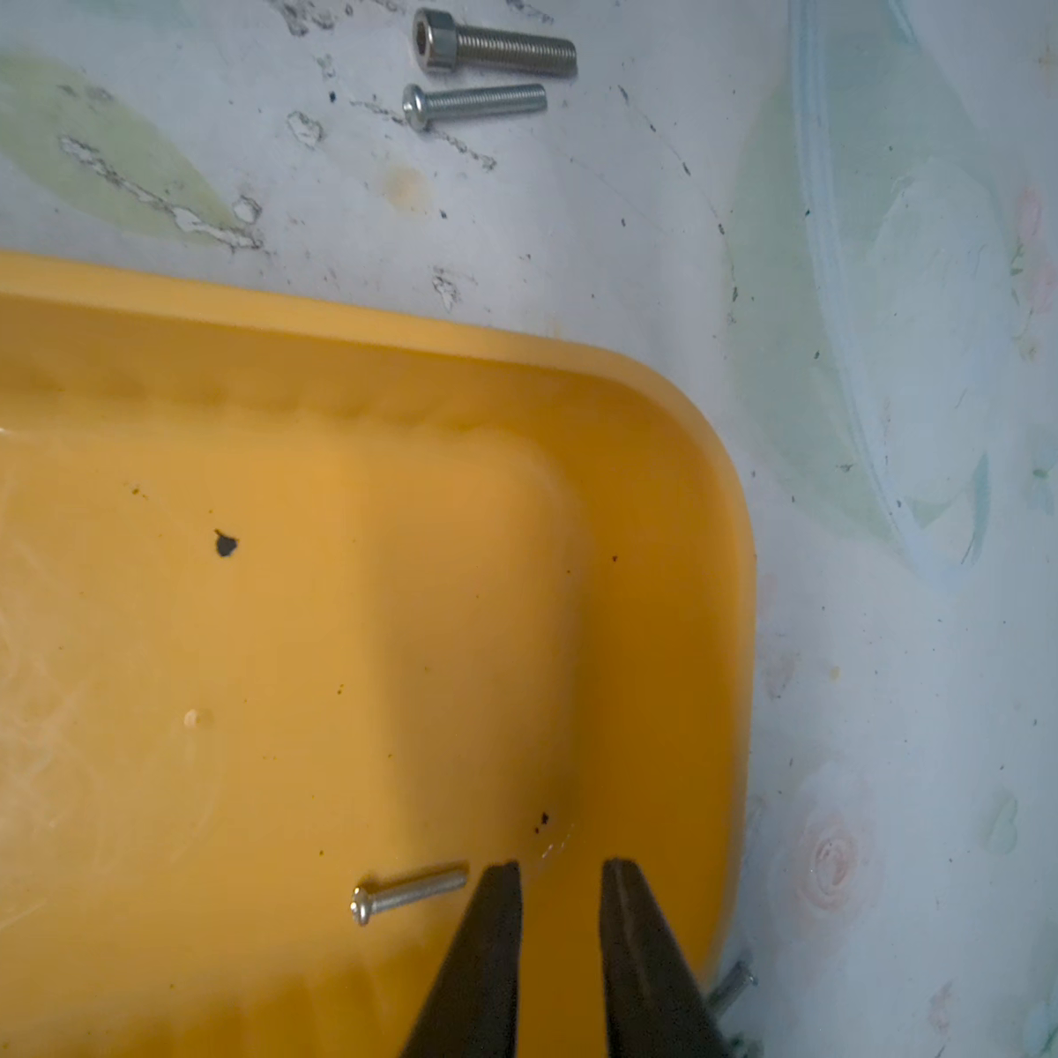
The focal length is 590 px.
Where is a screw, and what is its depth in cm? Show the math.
Pixel: (412, 894)
Edge pixels: (351, 909), (463, 866)
Span in pixels = √((463 - 351)² + (909 - 866)²) = 120 px
Actual span ≈ 3.4 cm
Distance from the camera = focal length × actual span / span in pixels = 590 × 3.4 / 120 = 16.7 cm
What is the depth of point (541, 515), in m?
0.19
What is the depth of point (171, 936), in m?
0.15
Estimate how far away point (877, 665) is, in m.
0.28
